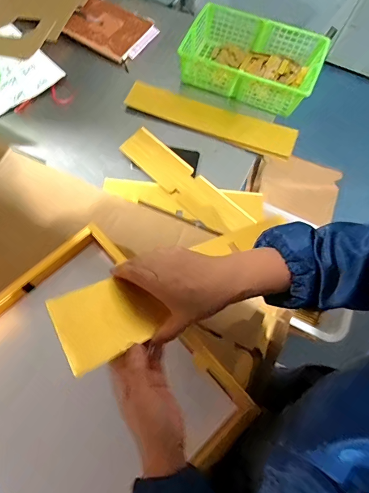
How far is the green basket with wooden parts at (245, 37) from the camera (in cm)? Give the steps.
Edges: (183, 37), (316, 82)
True span: about 37.4 cm
Apparent span = sqrt((316 - 183)^2 + (82 - 37)^2) = 140 px
Focal length: about 330 px
Distance = focal length * true span / apparent span = 330 * 37.4 / 140 = 88.2 cm
